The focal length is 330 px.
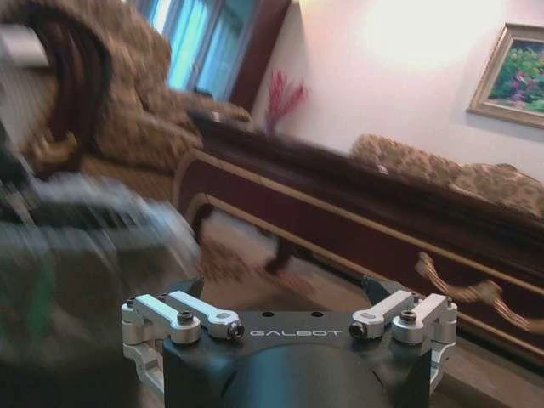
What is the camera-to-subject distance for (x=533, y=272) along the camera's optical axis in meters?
0.540

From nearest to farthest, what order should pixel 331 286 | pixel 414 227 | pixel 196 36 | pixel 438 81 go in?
pixel 414 227
pixel 331 286
pixel 438 81
pixel 196 36

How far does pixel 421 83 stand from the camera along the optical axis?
2.651 meters

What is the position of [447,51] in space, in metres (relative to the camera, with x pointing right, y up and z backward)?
(1.407, 1.211, -2.582)

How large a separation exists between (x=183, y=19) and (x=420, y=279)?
3557mm

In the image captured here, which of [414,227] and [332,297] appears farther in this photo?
[332,297]

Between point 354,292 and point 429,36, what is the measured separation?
220.9 cm

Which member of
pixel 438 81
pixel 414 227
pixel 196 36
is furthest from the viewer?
pixel 196 36

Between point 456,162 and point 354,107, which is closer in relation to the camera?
point 456,162

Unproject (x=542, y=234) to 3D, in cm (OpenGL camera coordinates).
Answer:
(43.4, -4.4, -52.0)

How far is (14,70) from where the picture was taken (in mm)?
851

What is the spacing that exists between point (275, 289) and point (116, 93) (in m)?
1.121

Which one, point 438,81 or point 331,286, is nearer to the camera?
point 331,286

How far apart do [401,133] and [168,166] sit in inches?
80.61

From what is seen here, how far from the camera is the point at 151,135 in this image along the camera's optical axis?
3.969ft

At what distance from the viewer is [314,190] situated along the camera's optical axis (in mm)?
709

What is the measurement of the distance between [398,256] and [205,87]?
296.4 centimetres

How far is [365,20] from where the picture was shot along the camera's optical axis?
2.877 meters

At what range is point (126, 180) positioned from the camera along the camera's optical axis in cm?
126.4

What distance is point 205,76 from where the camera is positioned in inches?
125.56

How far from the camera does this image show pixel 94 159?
44.33 inches

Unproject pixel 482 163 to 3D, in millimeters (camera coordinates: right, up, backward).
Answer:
(1586, 314, -2440)

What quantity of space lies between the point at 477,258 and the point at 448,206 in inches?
4.10
